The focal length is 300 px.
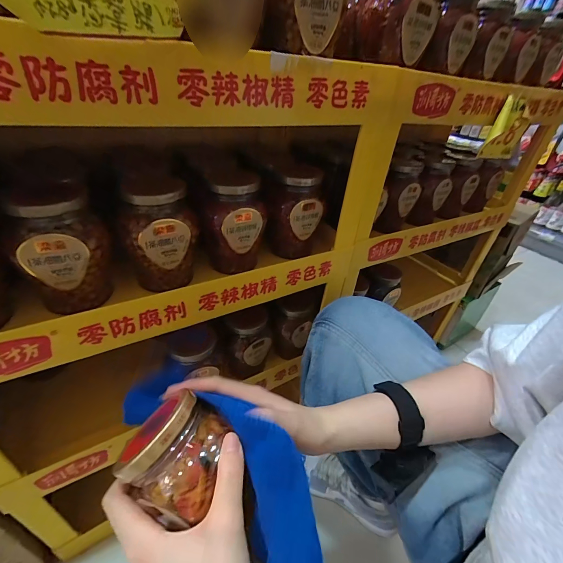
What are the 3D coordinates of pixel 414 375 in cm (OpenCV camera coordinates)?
(16.4, 11.6, 37.2)

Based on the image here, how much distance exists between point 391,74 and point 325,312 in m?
0.296

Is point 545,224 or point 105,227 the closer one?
point 105,227

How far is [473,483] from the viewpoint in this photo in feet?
1.104

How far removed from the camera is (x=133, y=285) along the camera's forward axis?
1.262ft

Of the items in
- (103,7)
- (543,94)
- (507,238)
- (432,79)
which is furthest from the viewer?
(507,238)

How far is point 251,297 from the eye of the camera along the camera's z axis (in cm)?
40.9

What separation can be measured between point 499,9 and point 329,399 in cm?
60.9

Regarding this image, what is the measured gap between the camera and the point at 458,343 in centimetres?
105.5

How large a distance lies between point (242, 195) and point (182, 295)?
0.140 m

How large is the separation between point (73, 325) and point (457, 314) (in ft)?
3.142

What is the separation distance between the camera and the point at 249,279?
1.298 feet

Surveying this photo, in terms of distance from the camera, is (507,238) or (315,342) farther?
(507,238)

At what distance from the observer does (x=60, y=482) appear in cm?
40.7

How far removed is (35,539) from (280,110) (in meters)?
0.681

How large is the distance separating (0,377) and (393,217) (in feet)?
1.986

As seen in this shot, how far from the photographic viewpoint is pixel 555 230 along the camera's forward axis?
153.2 centimetres

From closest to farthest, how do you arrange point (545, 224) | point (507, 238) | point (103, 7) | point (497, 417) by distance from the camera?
1. point (103, 7)
2. point (497, 417)
3. point (507, 238)
4. point (545, 224)

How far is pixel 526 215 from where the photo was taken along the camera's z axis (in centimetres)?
82.1

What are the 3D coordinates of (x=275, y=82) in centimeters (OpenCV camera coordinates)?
(-0.6, -18.3, 27.7)

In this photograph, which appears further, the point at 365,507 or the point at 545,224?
the point at 545,224

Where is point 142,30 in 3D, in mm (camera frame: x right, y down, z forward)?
(-98, -177, 213)

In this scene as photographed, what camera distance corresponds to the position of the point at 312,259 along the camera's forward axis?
0.436 metres
